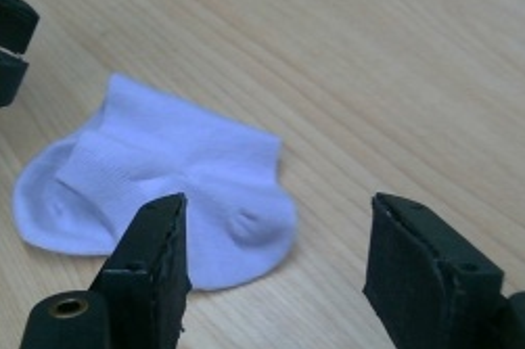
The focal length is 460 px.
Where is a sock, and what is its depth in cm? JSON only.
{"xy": [155, 147], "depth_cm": 19.3}
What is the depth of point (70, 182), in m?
0.183
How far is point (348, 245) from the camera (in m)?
0.180
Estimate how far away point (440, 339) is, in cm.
7.3
